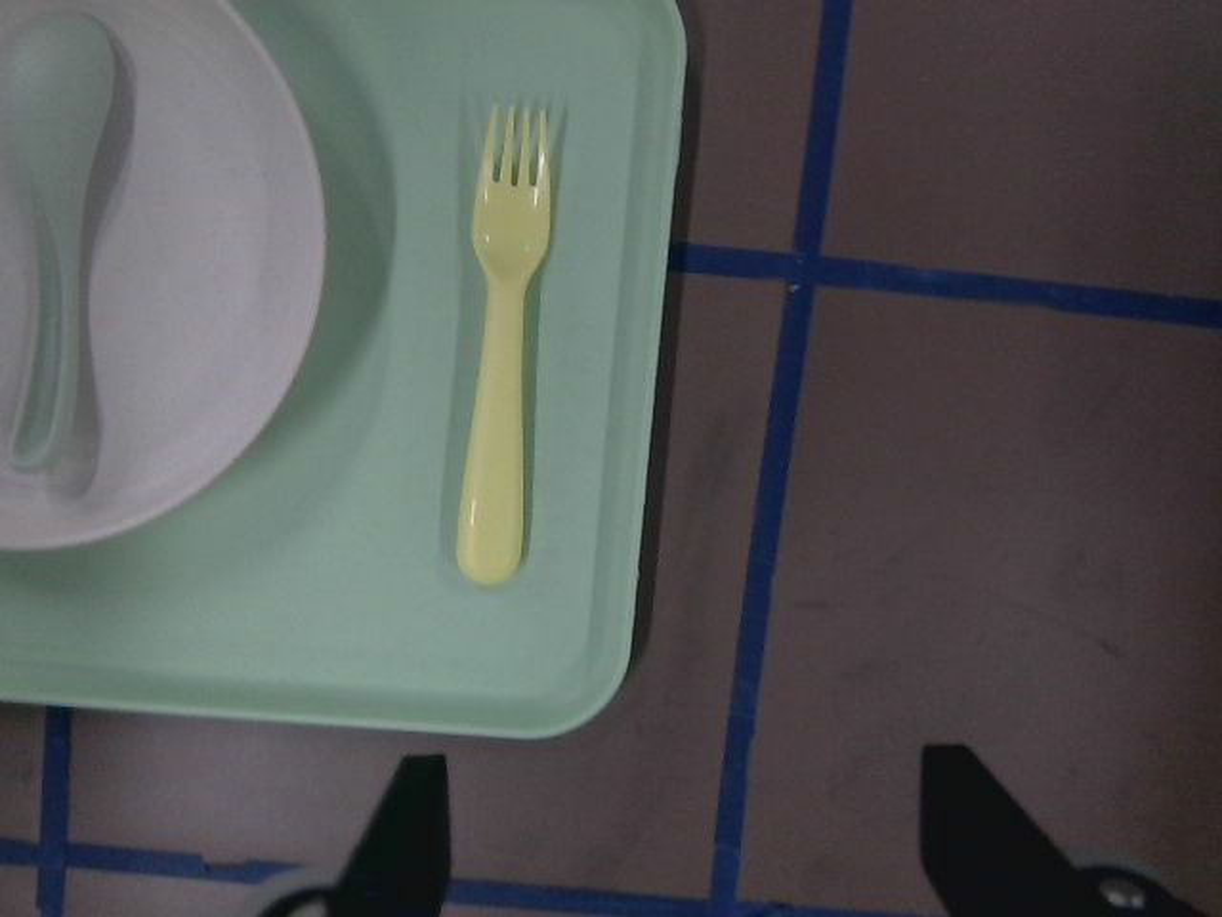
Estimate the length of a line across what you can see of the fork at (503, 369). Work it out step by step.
Physical size ≈ 16.0 cm
Edges: (493, 583), (516, 112)
Size in pixels = √((516 - 493)² + (583 - 112)²) = 472 px
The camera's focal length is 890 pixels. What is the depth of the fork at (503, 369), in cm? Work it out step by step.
Distance = focal length × physical size / size in pixels = 890 × 16.0 / 472 = 30.2 cm
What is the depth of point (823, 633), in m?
0.318
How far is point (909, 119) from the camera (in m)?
0.301
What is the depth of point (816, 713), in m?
0.321
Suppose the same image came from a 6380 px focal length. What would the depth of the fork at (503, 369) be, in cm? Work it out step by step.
Distance = focal length × physical size / size in pixels = 6380 × 16.0 / 472 = 216.3 cm
